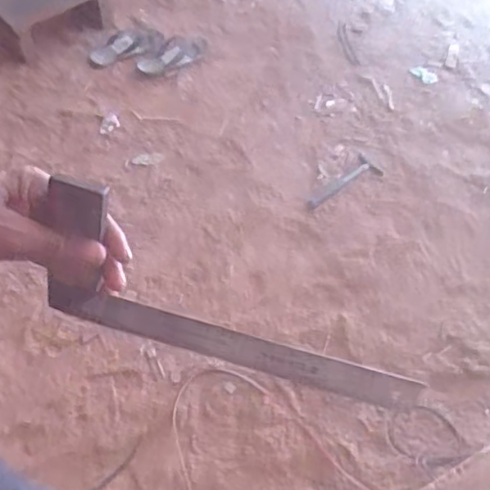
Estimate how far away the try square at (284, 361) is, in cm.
44.0
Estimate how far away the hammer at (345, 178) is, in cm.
163.9
